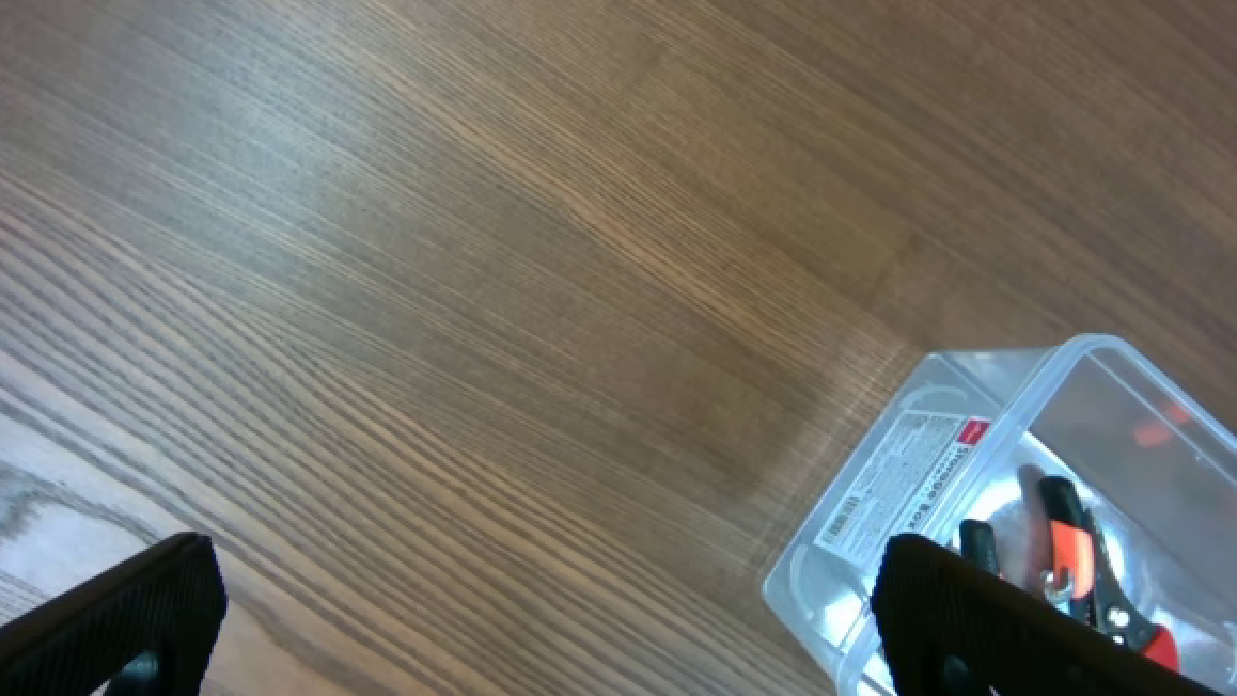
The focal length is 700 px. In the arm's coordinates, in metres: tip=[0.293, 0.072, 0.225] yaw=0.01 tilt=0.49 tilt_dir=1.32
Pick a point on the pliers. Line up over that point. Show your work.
Pliers: at (1082, 588)
Going straight down, the gripper lands at: (484, 399)
Gap right in the picture ≈ 0.313 m
Gap up in the picture ≈ -0.099 m
Picture right, in the arm's axes = (cos(yaw), sin(yaw)) = (cos(0.01), sin(0.01)) = (1.000, 0.010)
Picture up, in the arm's axes = (-sin(yaw), cos(yaw)) = (-0.010, 1.000)
Move = gap right * picture right + gap up * picture up = 0.313 * (1.000, 0.010) + (-0.099) * (-0.010, 1.000) = (0.314, -0.096) m
Goal = tip + move = (0.293, 0.072) + (0.314, -0.096) = (0.607, -0.024) m
Distance to move = sqrt(0.314^2 + (-0.096)^2) = 0.328 m
Lined up before the move (within 0.02 m)? 0.328 >= 0.02, so no
